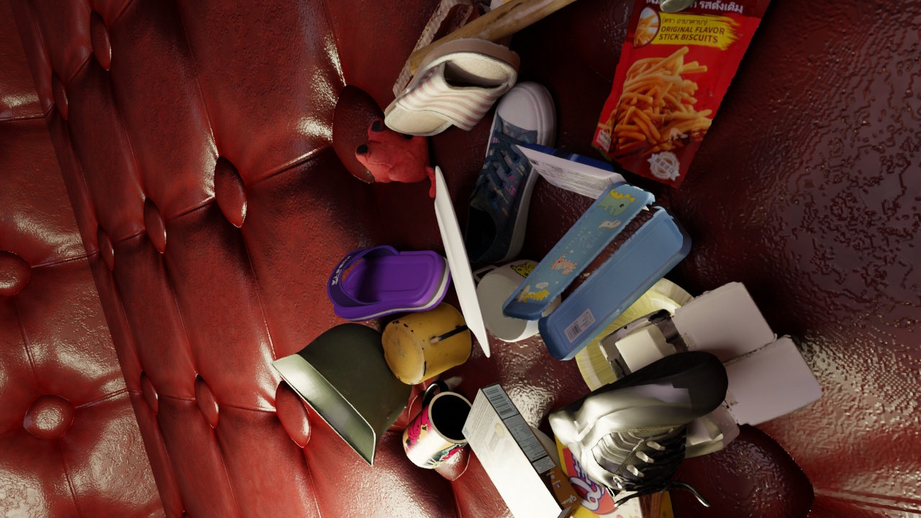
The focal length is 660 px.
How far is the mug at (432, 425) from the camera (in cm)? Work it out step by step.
Edge pixels: (428, 391), (428, 469)
Physical size across the view ≈ 11.9 cm
Apparent size = 469 − 391 = 78 px
Depth = focal length × physical size / apparent size = 660 × 11.9 / 78 = 100.7 cm
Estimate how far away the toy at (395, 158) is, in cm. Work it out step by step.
Edge pixels: (354, 152), (435, 187)
Physical size across the view ≈ 12.5 cm
Apparent size = √((435 − 354)² + (187 − 152)²) = 88 px
Depth = focal length × physical size / apparent size = 660 × 12.5 / 88 = 93.8 cm
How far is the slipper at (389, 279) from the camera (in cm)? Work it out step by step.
Edge pixels: (327, 290), (449, 270)
Physical size across the view ≈ 18.4 cm
Apparent size = √((449 − 327)² + (290 − 270)²) = 124 px
Depth = focal length × physical size / apparent size = 660 × 18.4 / 124 = 97.9 cm
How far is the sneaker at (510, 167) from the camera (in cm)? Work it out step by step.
Edge pixels: (536, 82), (484, 266)
Physical size across the view ≈ 23.0 cm
Apparent size = √((536 − 484)² + (266 − 82)²) = 191 px
Depth = focal length × physical size / apparent size = 660 × 23.0 / 191 = 79.5 cm
